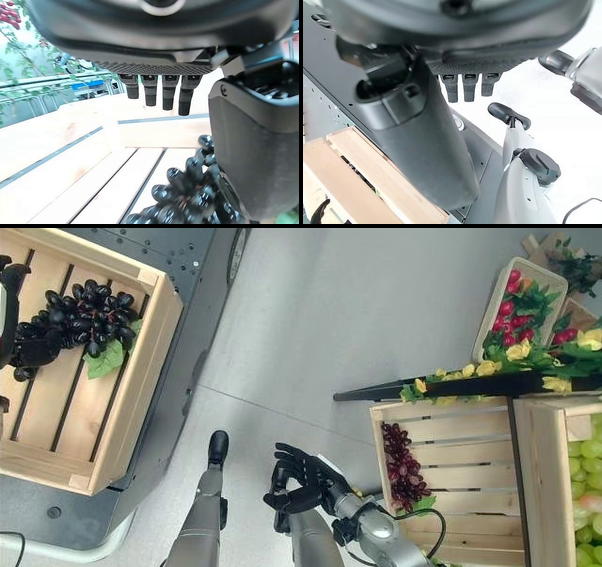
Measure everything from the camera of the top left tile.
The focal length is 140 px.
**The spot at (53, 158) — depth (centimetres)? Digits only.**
24.1

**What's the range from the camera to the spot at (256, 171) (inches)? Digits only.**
2.6

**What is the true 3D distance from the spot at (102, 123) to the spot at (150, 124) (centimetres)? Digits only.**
11.5

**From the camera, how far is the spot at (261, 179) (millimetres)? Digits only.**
65

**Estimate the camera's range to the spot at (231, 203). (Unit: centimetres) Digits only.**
9.4

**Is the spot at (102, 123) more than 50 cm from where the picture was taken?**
no

